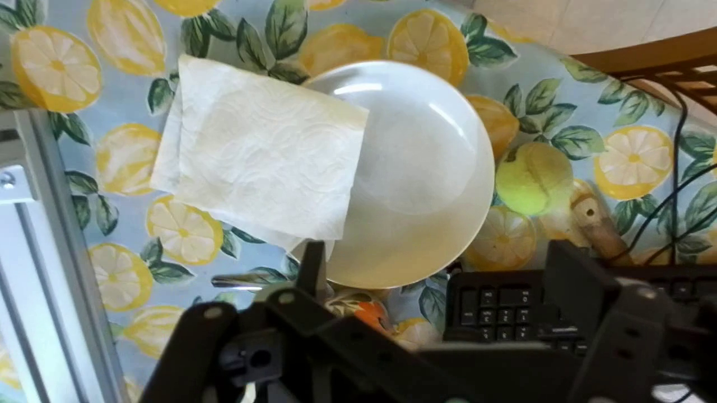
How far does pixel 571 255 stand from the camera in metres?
0.14

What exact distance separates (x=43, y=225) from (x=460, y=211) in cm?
37.9

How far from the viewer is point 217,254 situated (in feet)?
1.41

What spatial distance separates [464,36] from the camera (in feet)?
1.19

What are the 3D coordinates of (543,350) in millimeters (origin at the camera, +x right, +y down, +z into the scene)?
(43, 34, 96)

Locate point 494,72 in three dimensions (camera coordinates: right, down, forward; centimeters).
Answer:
(12.1, -11.9, 37.3)

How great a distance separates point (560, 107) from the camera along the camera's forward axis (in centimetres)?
38.5

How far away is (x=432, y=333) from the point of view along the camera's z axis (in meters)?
0.46

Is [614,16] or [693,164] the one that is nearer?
[693,164]

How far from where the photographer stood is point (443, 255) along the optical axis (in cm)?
40.8

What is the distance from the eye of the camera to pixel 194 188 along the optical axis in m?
0.38

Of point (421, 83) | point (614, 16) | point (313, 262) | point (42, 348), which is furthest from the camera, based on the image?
point (614, 16)

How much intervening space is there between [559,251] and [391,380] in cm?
10.0

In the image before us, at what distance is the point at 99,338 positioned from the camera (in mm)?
433

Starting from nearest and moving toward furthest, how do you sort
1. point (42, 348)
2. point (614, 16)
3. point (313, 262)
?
point (313, 262) → point (42, 348) → point (614, 16)

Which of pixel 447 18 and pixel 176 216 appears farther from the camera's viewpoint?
pixel 176 216

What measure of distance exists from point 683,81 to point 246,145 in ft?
2.13

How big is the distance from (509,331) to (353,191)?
212 mm

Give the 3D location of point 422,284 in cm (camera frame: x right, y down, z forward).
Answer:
(6.7, 8.7, 44.6)

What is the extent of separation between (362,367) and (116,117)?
385mm

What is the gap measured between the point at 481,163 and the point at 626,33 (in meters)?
1.05

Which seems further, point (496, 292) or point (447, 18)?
point (496, 292)

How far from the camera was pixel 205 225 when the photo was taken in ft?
1.38
